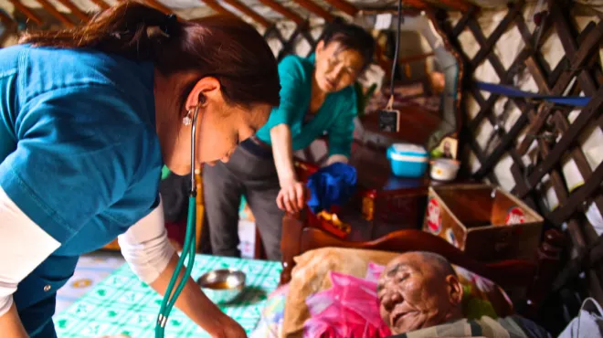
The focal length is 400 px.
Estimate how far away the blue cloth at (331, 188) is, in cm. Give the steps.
Endpoints: (305, 186), (356, 186)
True size ≈ 18.2 cm
Size in pixels = 356 - 305 = 51 px
Distance = focal length * true size / size in pixels = 400 * 18.2 / 51 = 142.7 cm
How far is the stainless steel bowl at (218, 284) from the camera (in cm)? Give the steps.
Endpoints: (197, 282), (246, 282)
True size ≈ 15.5 cm
Size in pixels = 246 - 197 = 49 px
Distance = focal length * true size / size in pixels = 400 * 15.5 / 49 = 126.5 cm
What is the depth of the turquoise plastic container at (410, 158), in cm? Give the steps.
Endpoints: (386, 156), (429, 156)
True size ≈ 21.1 cm
Size in pixels = 429 - 386 = 43 px
Distance = focal length * true size / size in pixels = 400 * 21.1 / 43 = 196.3 cm
